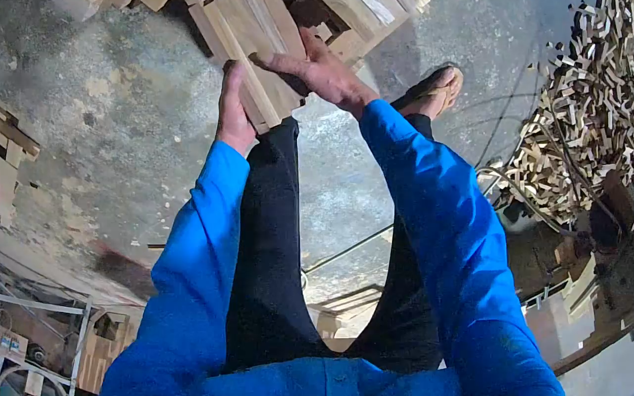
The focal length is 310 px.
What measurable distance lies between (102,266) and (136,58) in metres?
1.698

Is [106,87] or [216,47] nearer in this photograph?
[216,47]

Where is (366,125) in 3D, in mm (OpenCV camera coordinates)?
(66, -93, 390)

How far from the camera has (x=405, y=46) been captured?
72.6cm

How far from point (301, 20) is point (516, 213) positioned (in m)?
1.350

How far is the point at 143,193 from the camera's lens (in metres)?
1.125

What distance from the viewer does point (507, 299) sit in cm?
24.7

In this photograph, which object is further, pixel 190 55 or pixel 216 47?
pixel 190 55

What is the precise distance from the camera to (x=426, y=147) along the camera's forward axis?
349 millimetres

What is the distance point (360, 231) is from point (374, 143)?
1.003 m

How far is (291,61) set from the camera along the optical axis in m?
0.374

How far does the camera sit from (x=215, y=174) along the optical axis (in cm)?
42.6

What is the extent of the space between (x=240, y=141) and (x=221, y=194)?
0.095 metres

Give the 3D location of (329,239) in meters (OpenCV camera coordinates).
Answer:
(0.060, 0.193, 1.428)

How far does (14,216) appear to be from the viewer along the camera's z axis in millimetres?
1208

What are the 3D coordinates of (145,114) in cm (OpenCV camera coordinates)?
(-53.5, -25.6, 82.1)

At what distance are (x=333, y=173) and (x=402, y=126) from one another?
2.386 feet

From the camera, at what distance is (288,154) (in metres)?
0.716

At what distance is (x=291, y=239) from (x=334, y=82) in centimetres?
35.5

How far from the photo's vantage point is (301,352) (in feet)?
1.814
